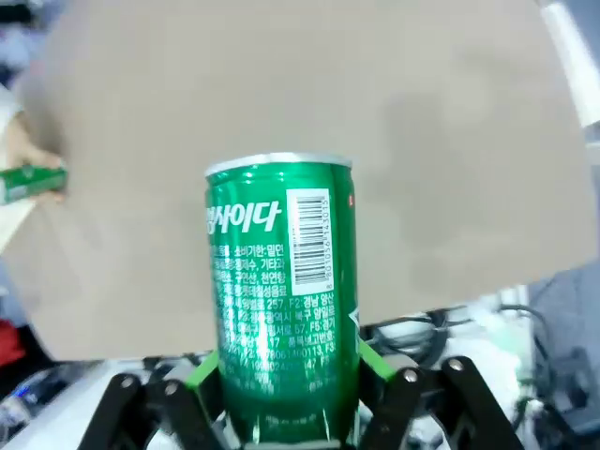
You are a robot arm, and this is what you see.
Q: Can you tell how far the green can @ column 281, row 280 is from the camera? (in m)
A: Somewhere near 0.092 m.
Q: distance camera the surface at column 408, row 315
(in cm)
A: Close to 36.5 cm.
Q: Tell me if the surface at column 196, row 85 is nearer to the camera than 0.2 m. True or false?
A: False.
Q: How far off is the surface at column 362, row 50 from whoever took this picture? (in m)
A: The camera is 0.286 m from the surface at column 362, row 50.
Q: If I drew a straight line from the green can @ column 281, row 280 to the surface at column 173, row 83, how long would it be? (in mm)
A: Estimated: 352 mm.
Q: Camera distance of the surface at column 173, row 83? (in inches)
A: Close to 13.8 in.
